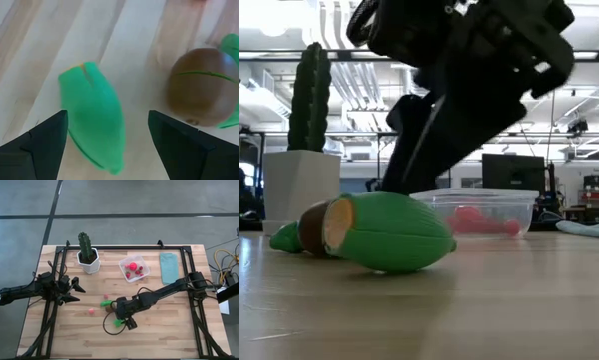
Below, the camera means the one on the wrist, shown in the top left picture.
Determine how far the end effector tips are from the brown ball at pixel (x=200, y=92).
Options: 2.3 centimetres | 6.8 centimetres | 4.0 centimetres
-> 6.8 centimetres
